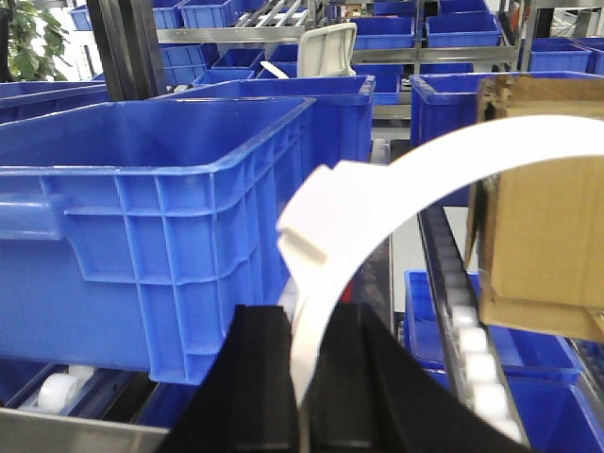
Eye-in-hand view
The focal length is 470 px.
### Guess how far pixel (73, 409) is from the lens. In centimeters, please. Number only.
34.7

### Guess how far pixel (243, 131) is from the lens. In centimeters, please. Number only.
71.0

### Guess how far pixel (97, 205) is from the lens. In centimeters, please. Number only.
30.6

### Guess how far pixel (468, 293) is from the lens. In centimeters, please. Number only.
48.0

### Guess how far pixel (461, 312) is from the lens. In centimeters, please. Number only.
44.2

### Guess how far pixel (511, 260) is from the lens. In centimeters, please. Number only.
38.3

